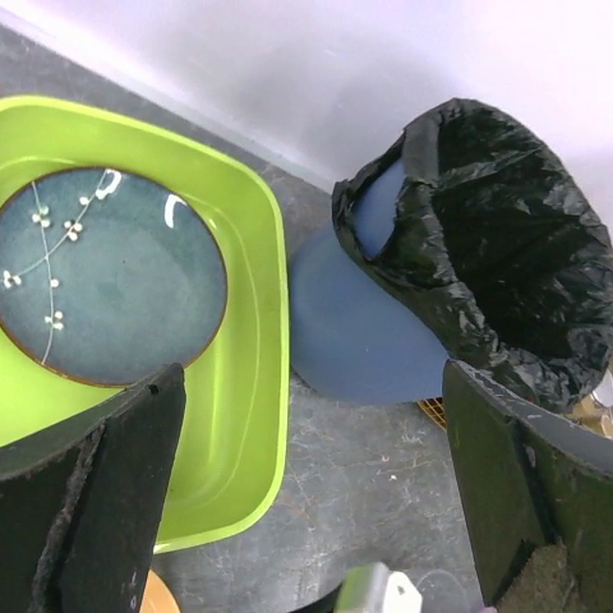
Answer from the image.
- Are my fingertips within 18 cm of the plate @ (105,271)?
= No.
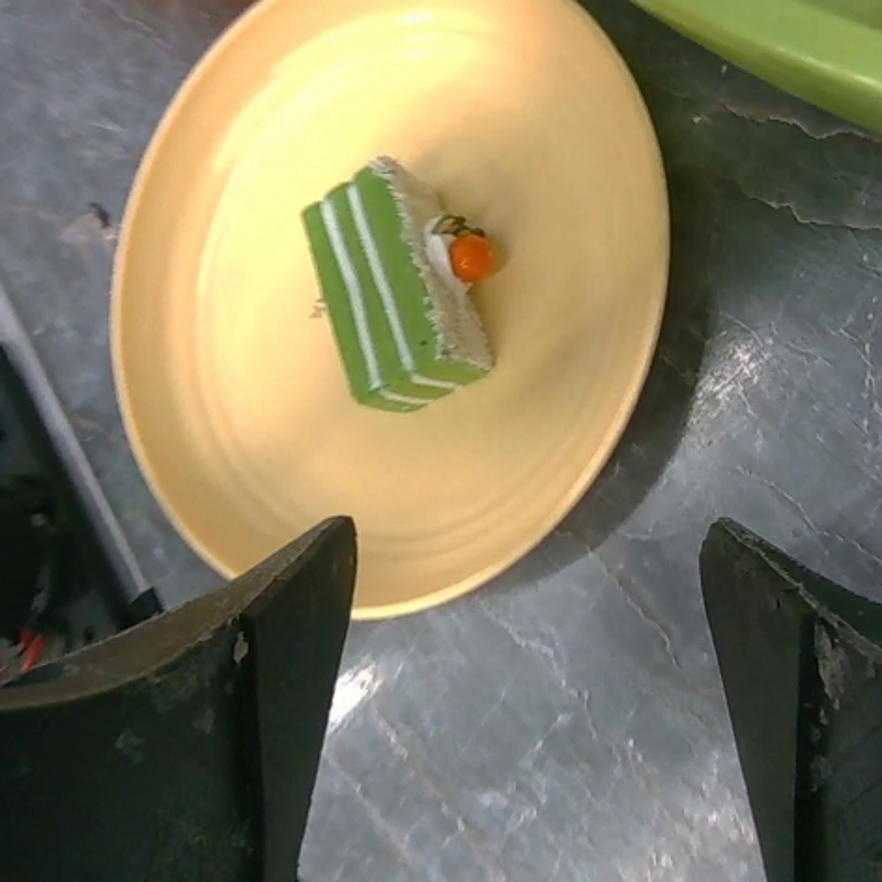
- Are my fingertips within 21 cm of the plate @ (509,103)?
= Yes.
